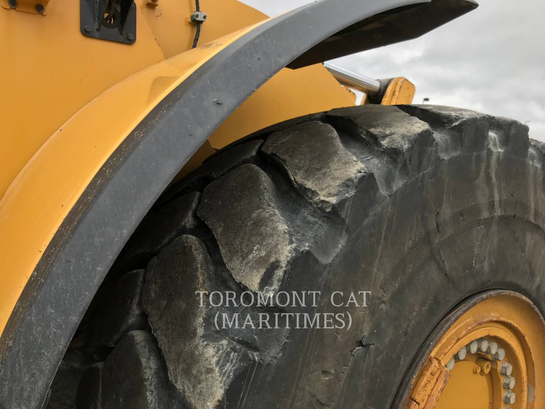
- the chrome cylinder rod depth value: 4.54 meters
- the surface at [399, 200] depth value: 2.48 meters
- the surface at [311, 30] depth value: 2.42 meters
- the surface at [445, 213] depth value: 2.60 meters
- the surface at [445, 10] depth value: 2.88 meters
